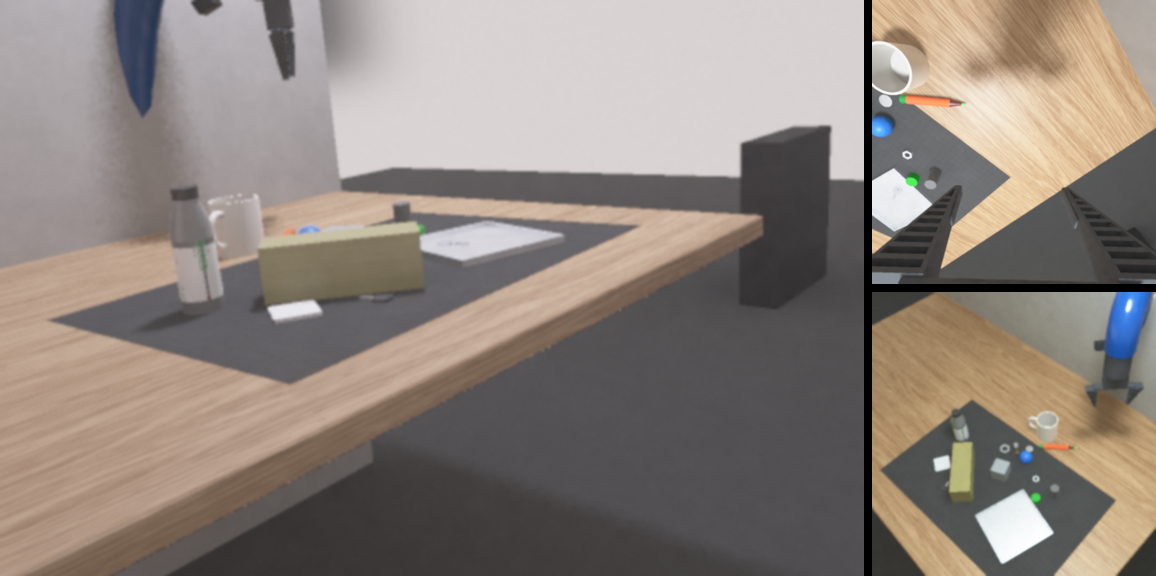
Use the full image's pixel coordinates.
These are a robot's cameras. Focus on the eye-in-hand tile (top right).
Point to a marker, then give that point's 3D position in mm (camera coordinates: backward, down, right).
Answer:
[929, 101], at (-320, -80, -168)

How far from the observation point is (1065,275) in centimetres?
195.0

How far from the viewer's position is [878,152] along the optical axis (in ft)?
1.226

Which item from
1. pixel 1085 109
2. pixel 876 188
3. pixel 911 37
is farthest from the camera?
pixel 876 188

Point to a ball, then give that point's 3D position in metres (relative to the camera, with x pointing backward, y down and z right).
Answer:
[880, 126], at (-0.309, -0.031, -0.262)

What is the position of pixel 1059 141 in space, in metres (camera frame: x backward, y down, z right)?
(-0.414, -0.001, 0.107)

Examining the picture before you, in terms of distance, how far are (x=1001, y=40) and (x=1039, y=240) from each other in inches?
68.71

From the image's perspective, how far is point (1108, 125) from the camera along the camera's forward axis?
0.408 metres

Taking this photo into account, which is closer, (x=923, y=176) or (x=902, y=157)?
(x=902, y=157)

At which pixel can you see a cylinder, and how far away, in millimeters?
(933, 179), 373 millimeters

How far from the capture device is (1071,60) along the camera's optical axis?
1.097 feet

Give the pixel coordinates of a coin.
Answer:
[885,101]

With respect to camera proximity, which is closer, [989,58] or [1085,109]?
[989,58]

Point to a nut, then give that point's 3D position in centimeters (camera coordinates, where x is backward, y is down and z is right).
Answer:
(909,152), at (-37.2, 2.5, -24.3)

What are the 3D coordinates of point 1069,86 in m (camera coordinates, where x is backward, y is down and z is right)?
(-0.356, -0.114, 0.111)

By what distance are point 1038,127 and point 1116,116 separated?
0.174 m

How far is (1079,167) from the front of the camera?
1.494 ft

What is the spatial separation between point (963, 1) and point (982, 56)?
8.5 centimetres

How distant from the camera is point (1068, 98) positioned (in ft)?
1.205

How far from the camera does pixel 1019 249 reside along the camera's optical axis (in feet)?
5.450

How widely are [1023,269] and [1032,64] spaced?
2124 millimetres

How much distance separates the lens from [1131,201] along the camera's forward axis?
1491mm

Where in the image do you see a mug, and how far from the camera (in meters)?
[892, 66], 0.297 meters
